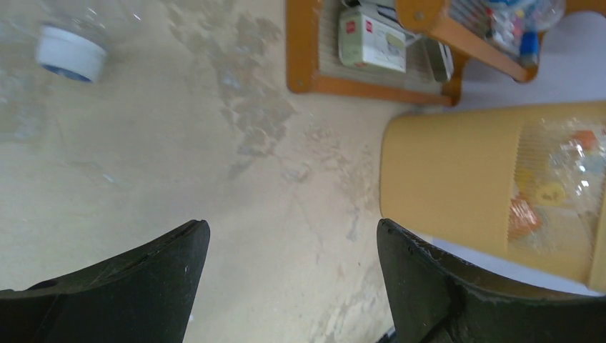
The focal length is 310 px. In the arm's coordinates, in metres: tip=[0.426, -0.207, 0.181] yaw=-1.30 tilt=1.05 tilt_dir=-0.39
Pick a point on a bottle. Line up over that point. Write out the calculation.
Bottle: pixel (91, 24)
Going straight down, the gripper lands at: (154, 190)
Offset right in the picture ≈ -0.042 m
Offset up in the picture ≈ 0.122 m
Picture right, in the arm's axes = (cos(yaw), sin(yaw)) = (cos(-1.30), sin(-1.30)) = (0.267, -0.964)
Picture up, in the arm's axes = (-sin(yaw), cos(yaw)) = (0.964, 0.267)
Move = offset right × picture right + offset up × picture up = -0.042 × (0.267, -0.964) + 0.122 × (0.964, 0.267) = (0.106, 0.073) m
New position = tip + move = (0.426, -0.207) + (0.106, 0.073) = (0.532, -0.134) m
Distance to move = √(0.106² + 0.073²) = 0.129 m
Lined up before the move (within 0.02 m)? 0.129 ≥ 0.02, so no
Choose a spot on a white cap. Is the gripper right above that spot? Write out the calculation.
White cap: pixel (68, 53)
Going straight down, the gripper lands at: (154, 190)
Offset right in the picture ≈ -0.064 m
Offset up in the picture ≈ 0.088 m
Picture right, in the arm's axes = (cos(yaw), sin(yaw)) = (cos(-1.30), sin(-1.30)) = (0.267, -0.964)
Picture up, in the arm's axes = (-sin(yaw), cos(yaw)) = (0.964, 0.267)
Move = offset right × picture right + offset up × picture up = -0.064 × (0.267, -0.964) + 0.088 × (0.964, 0.267) = (0.068, 0.085) m
New position = tip + move = (0.426, -0.207) + (0.068, 0.085) = (0.494, -0.122) m
Distance to move = √(0.068² + 0.085²) = 0.109 m
Lined up (within 0.02 m)? 0.109 ≥ 0.02, so no
